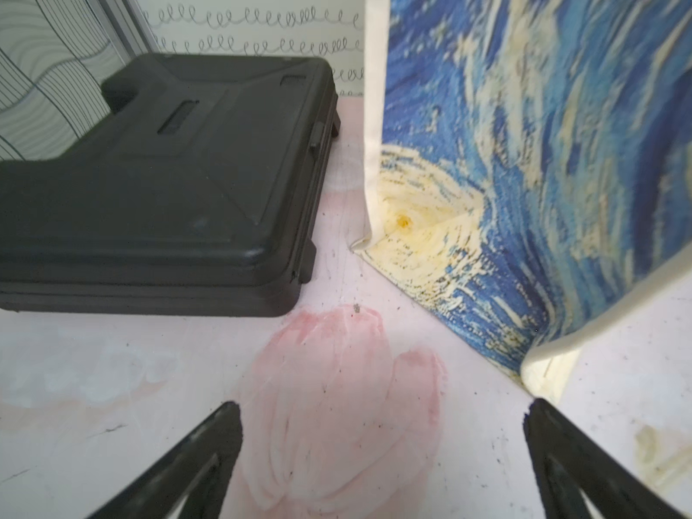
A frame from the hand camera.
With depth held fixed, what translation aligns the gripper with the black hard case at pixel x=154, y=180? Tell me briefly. 0.128m to the left and 0.048m up.
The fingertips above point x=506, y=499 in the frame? Yes.
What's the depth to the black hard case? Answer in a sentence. The depth is 0.163m.
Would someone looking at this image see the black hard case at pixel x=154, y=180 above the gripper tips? Yes.
